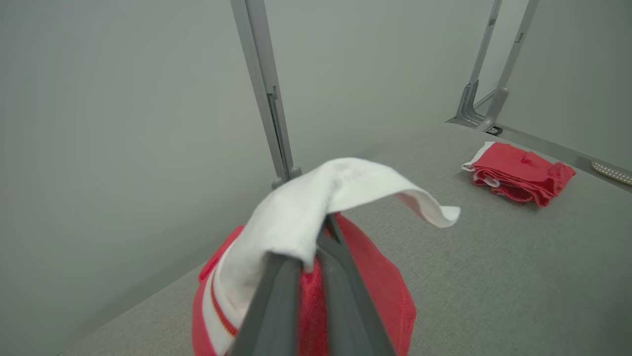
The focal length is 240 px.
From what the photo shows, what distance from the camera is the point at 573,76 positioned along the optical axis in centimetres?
79.0

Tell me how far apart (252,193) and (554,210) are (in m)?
0.661

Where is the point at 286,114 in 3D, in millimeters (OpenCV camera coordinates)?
(-76, -158, 651)

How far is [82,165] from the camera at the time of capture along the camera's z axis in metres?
0.416

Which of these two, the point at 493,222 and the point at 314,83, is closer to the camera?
the point at 493,222

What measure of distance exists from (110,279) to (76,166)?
0.998 feet

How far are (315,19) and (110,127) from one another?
0.479 m

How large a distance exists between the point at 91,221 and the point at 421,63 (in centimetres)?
105.4

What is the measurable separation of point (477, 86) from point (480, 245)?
1.046 meters

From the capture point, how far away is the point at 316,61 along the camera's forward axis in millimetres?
619

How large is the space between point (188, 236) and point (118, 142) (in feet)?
0.980

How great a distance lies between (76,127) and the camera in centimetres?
38.5

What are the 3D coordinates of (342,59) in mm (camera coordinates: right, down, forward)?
(76, -313, 663)

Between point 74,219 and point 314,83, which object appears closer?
point 74,219

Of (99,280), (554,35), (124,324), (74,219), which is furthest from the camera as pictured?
(554,35)

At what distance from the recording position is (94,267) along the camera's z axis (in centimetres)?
51.6

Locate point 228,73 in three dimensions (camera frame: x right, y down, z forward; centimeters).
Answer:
(-17.9, -20.6, 49.7)

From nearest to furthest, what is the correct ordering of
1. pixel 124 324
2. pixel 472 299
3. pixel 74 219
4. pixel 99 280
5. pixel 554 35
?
pixel 472 299
pixel 124 324
pixel 74 219
pixel 99 280
pixel 554 35

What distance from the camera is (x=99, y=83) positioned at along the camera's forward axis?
37.6 centimetres

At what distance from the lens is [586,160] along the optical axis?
2.754 feet

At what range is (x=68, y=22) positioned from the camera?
319mm

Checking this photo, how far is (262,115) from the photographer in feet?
1.973

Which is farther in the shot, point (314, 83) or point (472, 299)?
point (314, 83)
